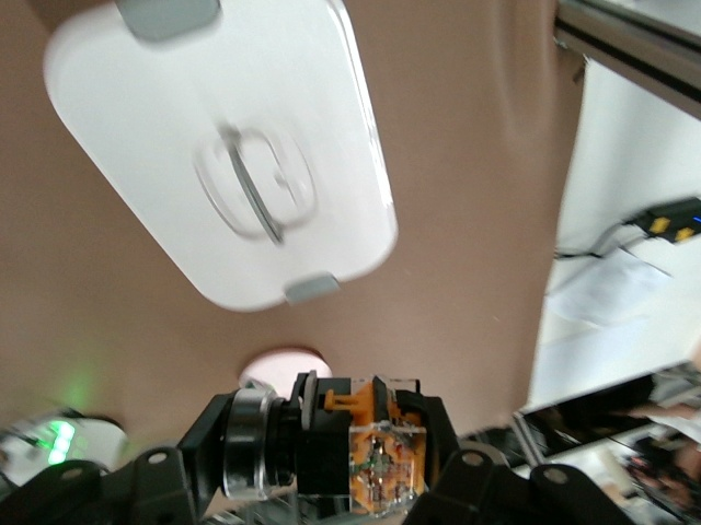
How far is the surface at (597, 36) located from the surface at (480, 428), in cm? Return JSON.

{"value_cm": 120.3}

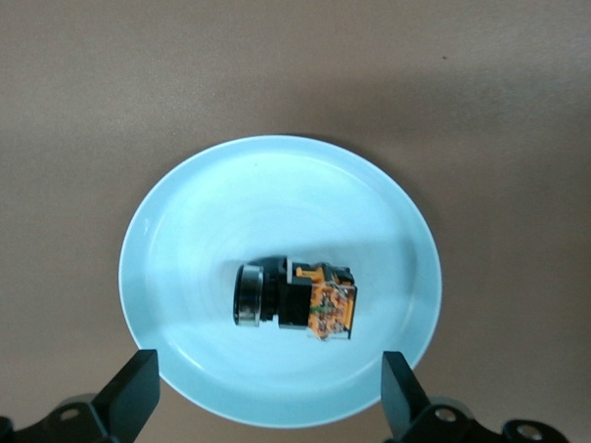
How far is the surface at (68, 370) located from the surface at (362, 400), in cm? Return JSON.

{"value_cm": 20.2}

